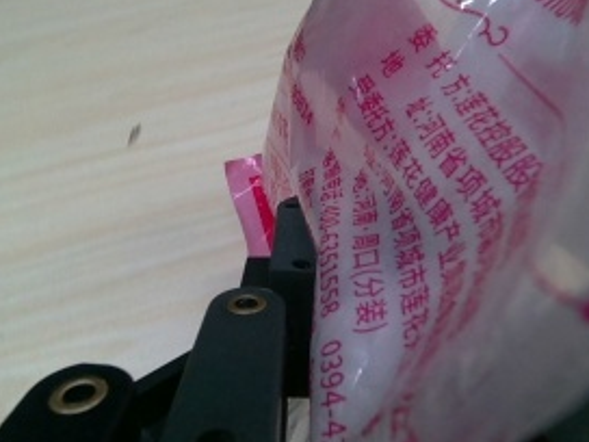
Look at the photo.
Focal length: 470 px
I want to know how far the spot at pixel (29, 66) is from the spot at pixel (113, 319). (Unit: centimetres) A rough figure will do. 20
The spot at pixel (163, 63) or the spot at pixel (312, 315), which one's closer? spot at pixel (312, 315)
What's the difference between how far the spot at pixel (55, 20) is and how far the spot at pixel (462, 76) is from the camera in centimetres? A rough figure will do. 26
Tell me how far into the scene the spot at pixel (113, 319) sits, measured from the camera. (Unit: centimetres) A rough figure will do. 20
Find the depth of the spot at pixel (351, 304). (Unit: centimetres) A rough figure will do. 8
Can you measure the spot at pixel (351, 304) to the spot at pixel (163, 63) in centimetres? A rough figure will do. 27
